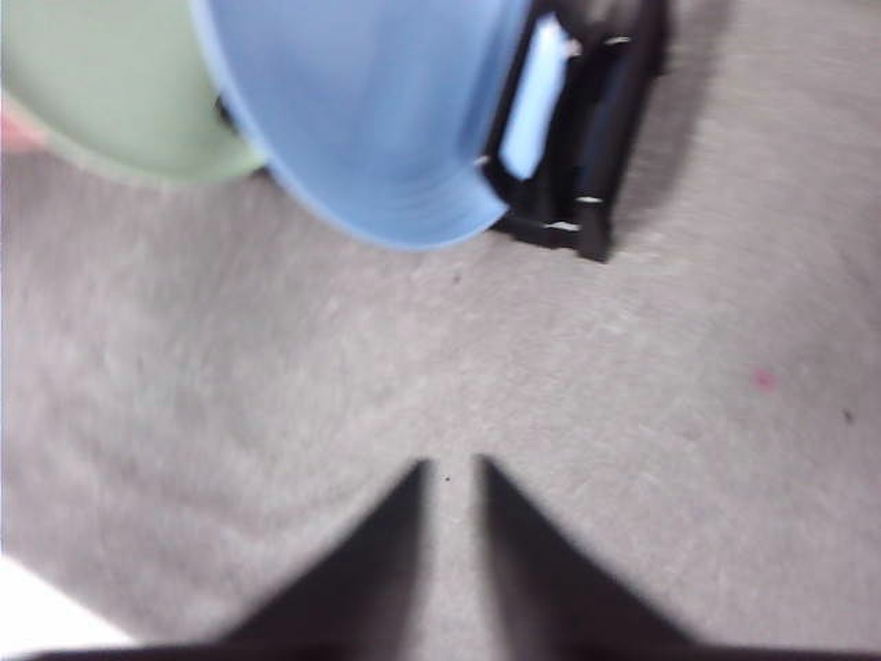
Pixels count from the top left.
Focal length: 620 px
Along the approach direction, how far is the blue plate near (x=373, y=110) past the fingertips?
19 centimetres forward.
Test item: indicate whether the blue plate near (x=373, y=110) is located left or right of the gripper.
Left.
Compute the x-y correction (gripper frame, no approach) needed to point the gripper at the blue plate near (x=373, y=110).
4 centimetres left, 6 centimetres up.
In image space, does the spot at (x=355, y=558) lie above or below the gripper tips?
Below.
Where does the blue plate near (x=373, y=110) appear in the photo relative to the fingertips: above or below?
Above.
